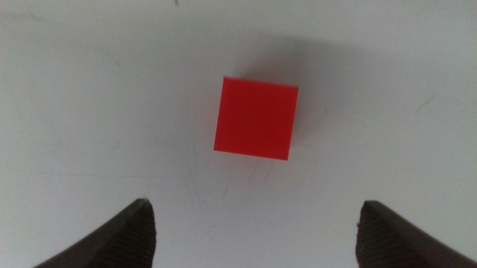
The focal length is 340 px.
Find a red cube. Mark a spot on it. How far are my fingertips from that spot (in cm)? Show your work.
Where the fingertips would meet: pixel (254, 226), depth: about 11.9 cm
Red cube: pixel (257, 103), depth: about 21.9 cm
Forward = object depth - fingertip depth = 21.9 - 11.9 = 10.0 cm
Right of the fingertips: about 0.8 cm
Down from the fingertips: about -5.3 cm
Total distance = sqrt(forward^2 + right^2 + down^2) = sqrt(10.0^2 + 0.8^2 + (-5.3)^2) = 11.3 cm
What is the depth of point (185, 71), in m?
0.269
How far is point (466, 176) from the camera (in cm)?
26.5
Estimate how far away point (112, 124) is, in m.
0.271
